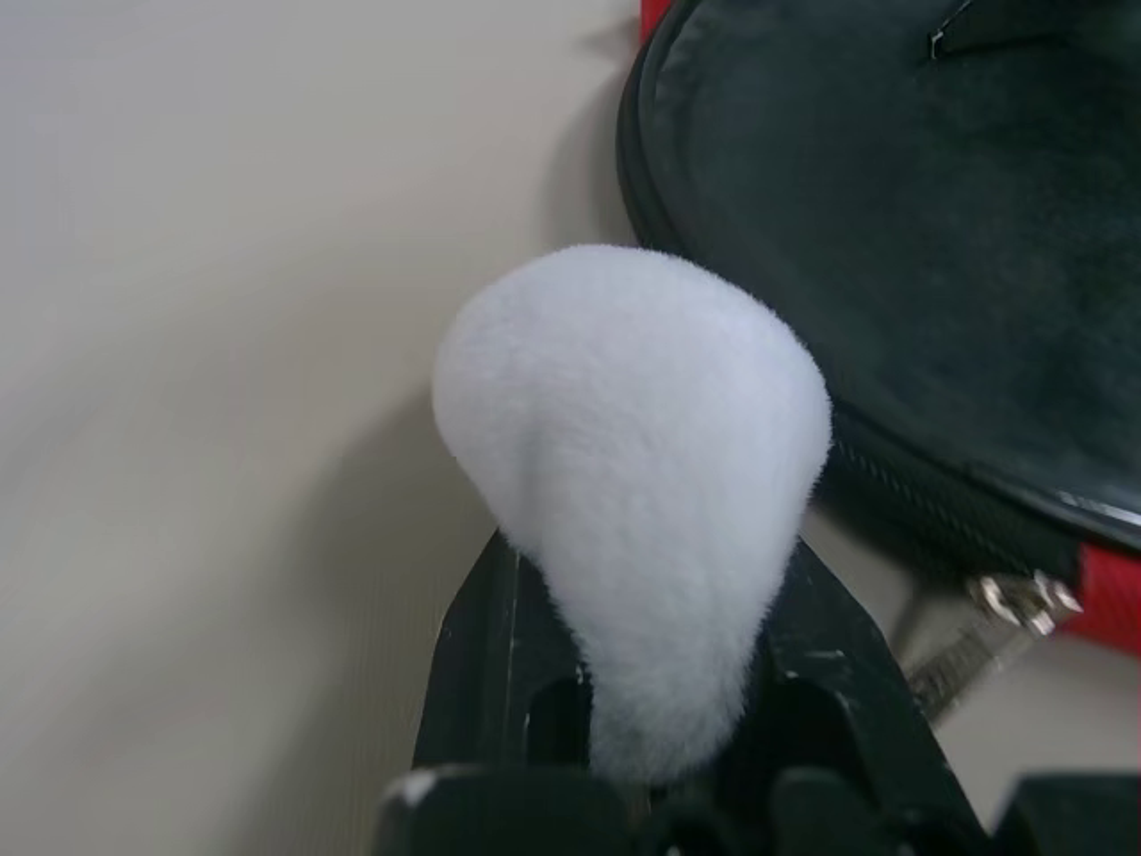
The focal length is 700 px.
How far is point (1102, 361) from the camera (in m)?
0.112
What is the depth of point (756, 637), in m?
0.061
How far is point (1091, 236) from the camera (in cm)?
12.7
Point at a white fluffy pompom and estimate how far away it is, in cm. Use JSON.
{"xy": [633, 500], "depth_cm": 6.0}
